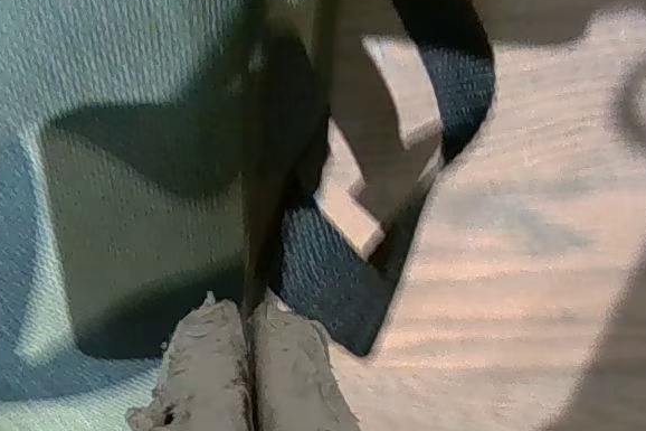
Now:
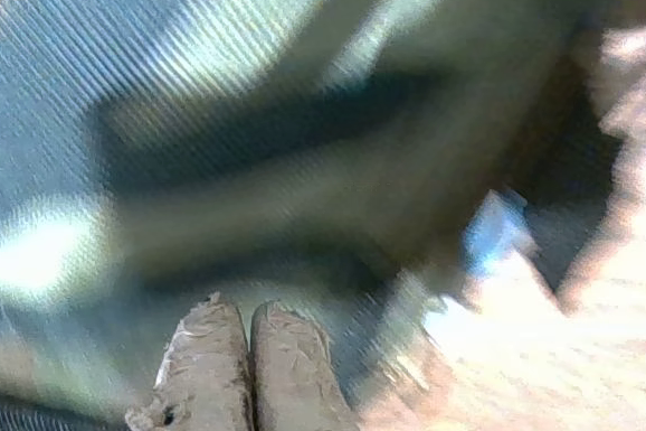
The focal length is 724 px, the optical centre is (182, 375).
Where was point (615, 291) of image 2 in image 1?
[445, 328]
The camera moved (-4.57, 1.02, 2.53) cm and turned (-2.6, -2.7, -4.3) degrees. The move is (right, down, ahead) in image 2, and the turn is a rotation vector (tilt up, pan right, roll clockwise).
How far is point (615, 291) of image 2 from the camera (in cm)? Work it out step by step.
Match in image 1: (445, 328)
Lens distortion: small
Corrected for the turn = (445, 328) rotated by (2.6, 2.7, 4.3) degrees = (489, 315)
Disparity in x = 489 − 615 = -126 px
Pixels from centre = 489 − 182 = 307 px
Depth = (focal length × move right − pixels from centre × move ahead) ÷ disparity = (724 × (-4.57) − 307 × 2.53) ÷ (-126) = (-3308.68 − 776.71) ÷ (-126) = -4085.39 ÷ (-126) = 32.4 cm
